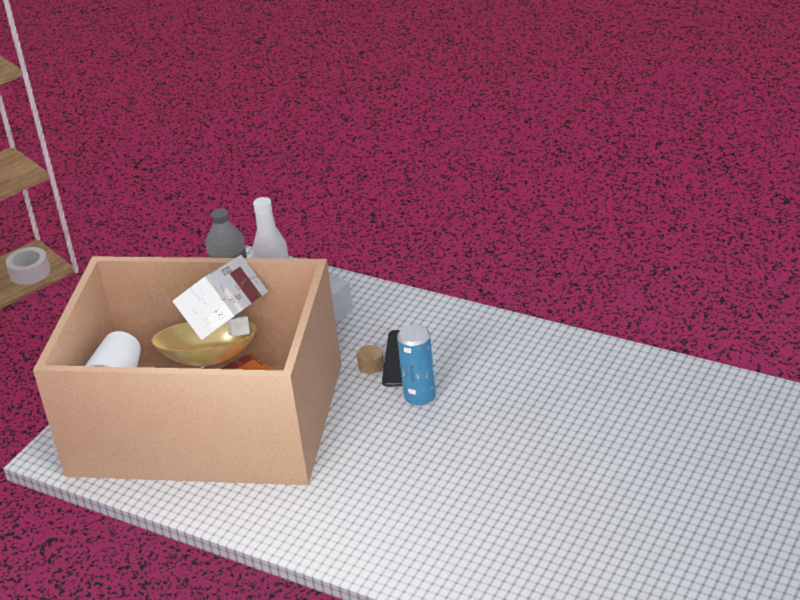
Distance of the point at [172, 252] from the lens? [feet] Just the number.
14

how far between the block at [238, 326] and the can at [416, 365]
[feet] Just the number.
1

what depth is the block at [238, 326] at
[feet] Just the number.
8

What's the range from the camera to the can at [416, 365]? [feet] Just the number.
8

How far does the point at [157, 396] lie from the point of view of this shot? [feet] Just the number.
8

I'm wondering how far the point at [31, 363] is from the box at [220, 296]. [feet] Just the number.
6

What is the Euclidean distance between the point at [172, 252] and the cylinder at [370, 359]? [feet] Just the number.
6

